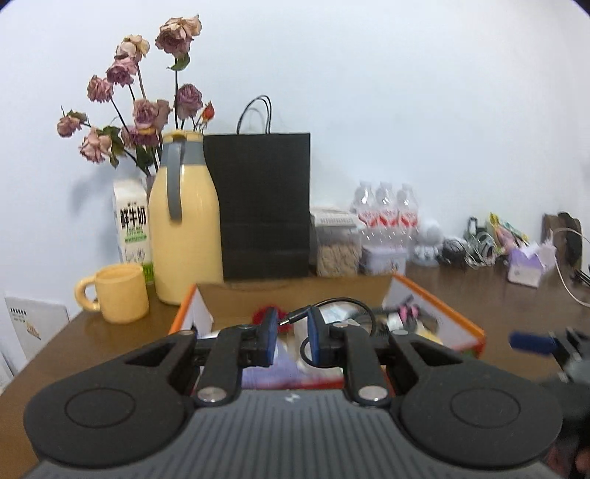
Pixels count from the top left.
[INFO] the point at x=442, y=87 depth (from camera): 67 cm.
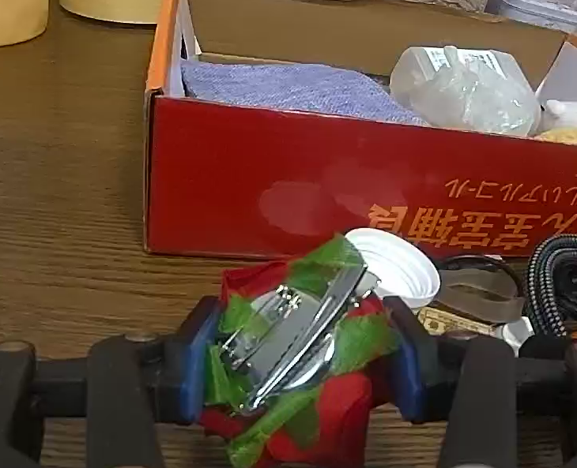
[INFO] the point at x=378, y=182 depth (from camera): 23 cm.
